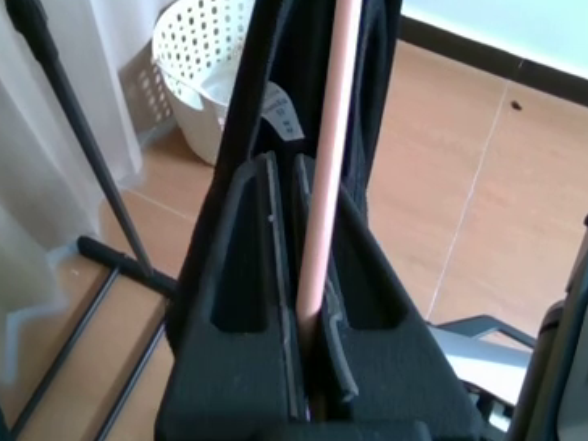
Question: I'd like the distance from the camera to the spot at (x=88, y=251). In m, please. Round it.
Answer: 1.2 m

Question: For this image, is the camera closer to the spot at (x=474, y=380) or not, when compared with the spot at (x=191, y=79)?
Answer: yes

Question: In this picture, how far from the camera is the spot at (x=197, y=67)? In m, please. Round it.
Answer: 1.4 m

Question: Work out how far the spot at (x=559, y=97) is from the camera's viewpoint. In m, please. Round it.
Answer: 1.5 m

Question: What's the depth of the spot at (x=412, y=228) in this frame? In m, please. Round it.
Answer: 1.3 m

